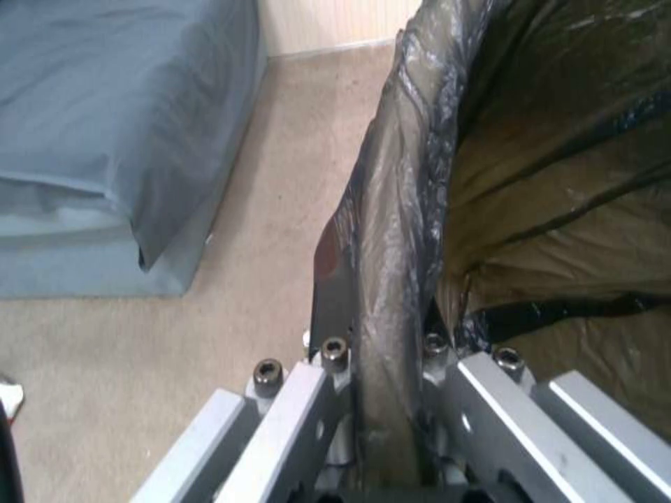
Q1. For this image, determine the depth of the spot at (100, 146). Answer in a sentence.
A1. The camera is separated from the spot at (100, 146) by 47.0 centimetres.

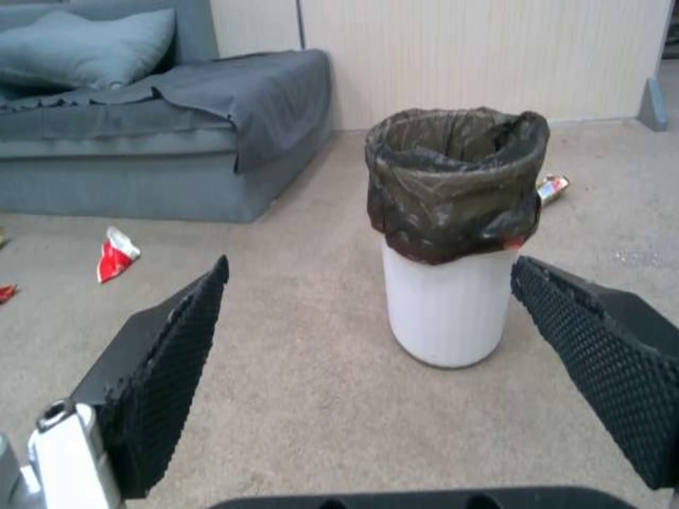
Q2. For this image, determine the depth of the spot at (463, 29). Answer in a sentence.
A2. The camera is separated from the spot at (463, 29) by 138.9 centimetres.

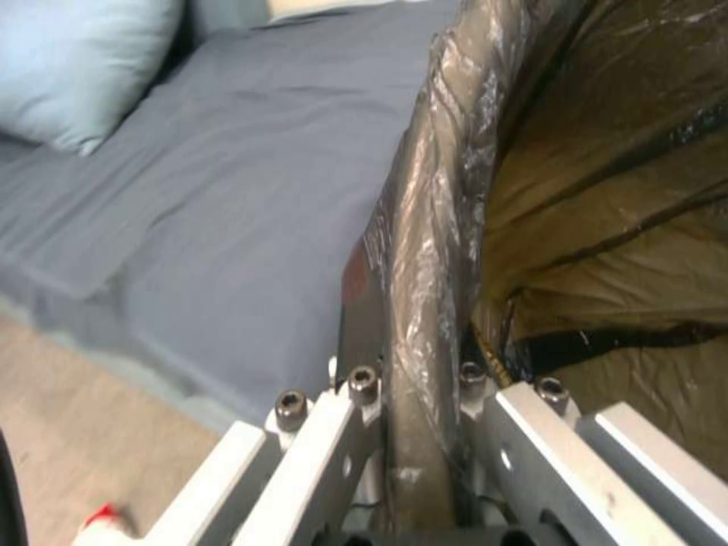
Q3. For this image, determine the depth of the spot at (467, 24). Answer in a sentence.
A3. The camera is separated from the spot at (467, 24) by 11.8 centimetres.

